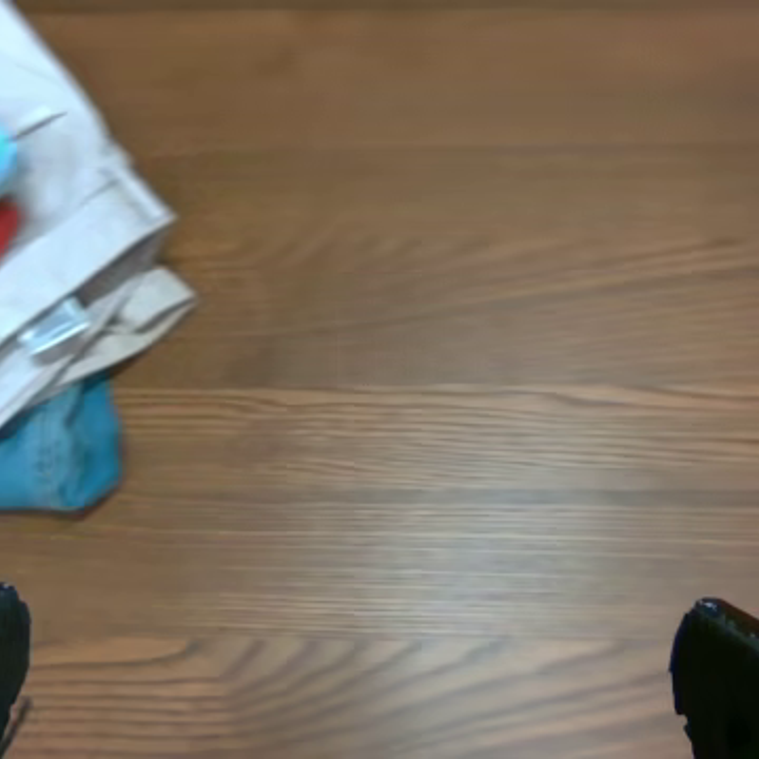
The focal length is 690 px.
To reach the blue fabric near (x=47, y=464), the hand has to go left.
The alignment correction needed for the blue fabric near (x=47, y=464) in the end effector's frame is 18 centimetres left and 15 centimetres down.
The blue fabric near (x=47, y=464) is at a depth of 41 centimetres.
